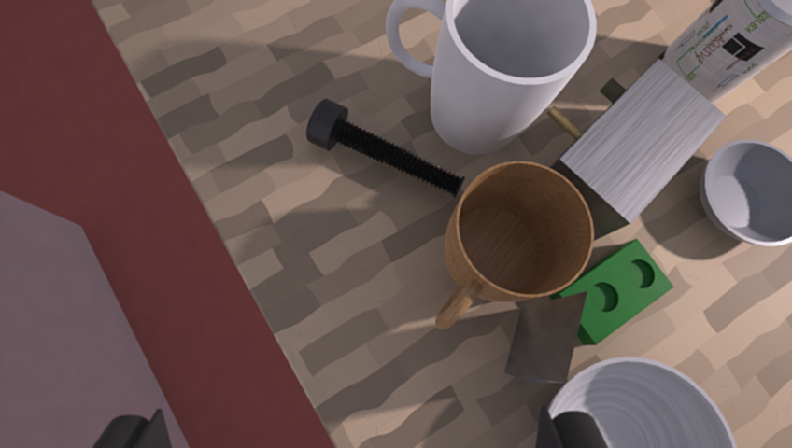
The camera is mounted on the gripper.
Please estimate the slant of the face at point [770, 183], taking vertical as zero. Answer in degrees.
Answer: 41
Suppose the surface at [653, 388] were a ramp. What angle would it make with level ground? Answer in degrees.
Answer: 55
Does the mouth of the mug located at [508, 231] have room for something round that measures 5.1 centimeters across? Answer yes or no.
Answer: yes
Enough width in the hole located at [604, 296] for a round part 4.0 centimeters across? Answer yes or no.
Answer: no
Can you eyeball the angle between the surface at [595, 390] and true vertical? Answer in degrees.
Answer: 49
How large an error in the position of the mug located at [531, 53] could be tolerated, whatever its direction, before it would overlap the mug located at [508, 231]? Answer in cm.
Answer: 3.4
